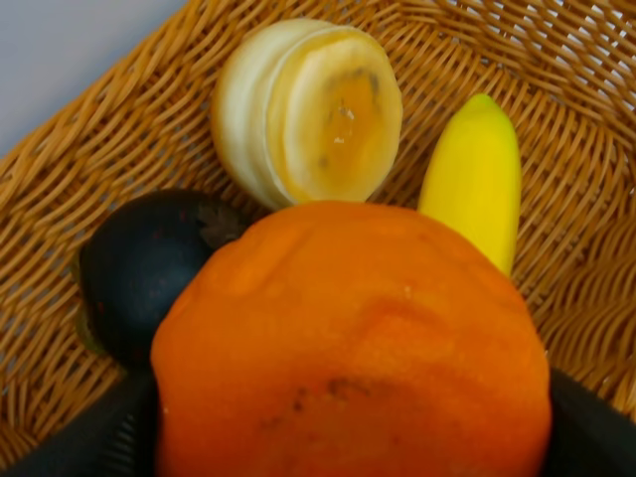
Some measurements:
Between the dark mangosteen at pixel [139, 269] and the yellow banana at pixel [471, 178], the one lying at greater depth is the yellow banana.
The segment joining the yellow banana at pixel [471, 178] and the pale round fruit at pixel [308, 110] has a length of 2.3 in.
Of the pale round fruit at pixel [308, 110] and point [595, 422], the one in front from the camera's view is point [595, 422].
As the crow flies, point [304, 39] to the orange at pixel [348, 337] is 5.0 in.
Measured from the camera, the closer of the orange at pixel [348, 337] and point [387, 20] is the orange at pixel [348, 337].
